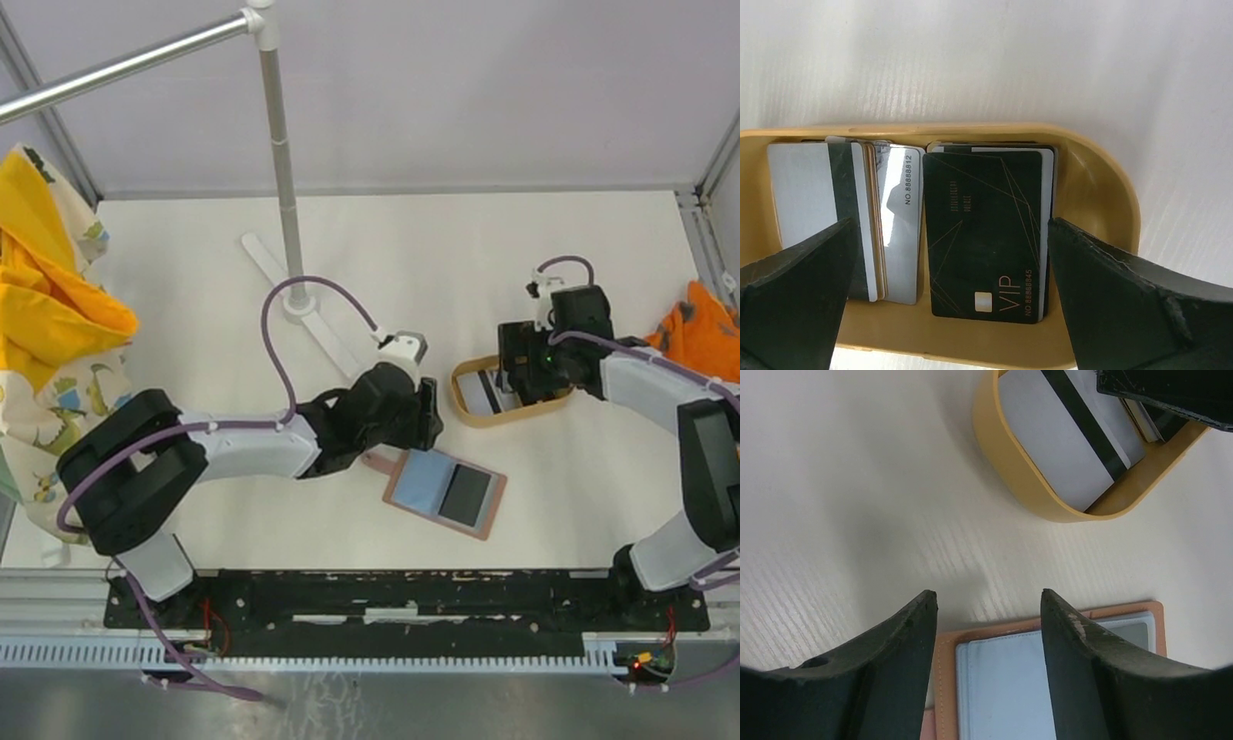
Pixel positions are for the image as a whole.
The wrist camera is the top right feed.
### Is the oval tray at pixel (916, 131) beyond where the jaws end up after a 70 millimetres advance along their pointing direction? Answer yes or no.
no

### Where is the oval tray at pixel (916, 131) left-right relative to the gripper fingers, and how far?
0.016 metres left

